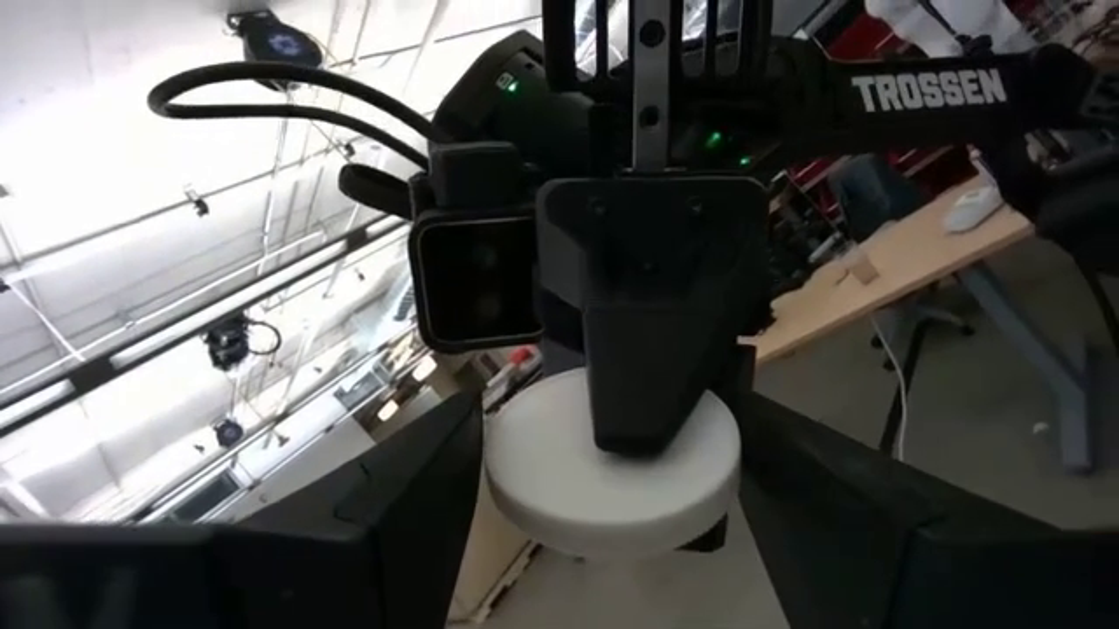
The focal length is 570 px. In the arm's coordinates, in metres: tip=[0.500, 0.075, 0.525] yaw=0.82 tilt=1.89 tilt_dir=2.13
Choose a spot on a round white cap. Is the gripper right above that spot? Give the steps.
Round white cap: at (604, 505)
Where the gripper would land: (615, 418)
Offset right in the image ≈ -0.010 m
Offset up in the image ≈ -0.022 m
Image right, in the arm's axes = (cos(yaw), sin(yaw)) = (cos(0.82), sin(0.82)) = (0.682, 0.731)
Image up, in the arm's axes = (-sin(yaw), cos(yaw)) = (-0.731, 0.682)
Move = offset right · image right + offset up · image up = -0.010 · (0.682, 0.731) + (-0.022) · (-0.731, 0.682) = (0.009, -0.022) m
Goal = tip + move = (0.500, 0.075) + (0.009, -0.022) = (0.509, 0.053) m
Distance to move = √(0.009² + (-0.022)²) = 0.024 m
Lined up (within 0.02 m)? 0.024 ≥ 0.02, so no
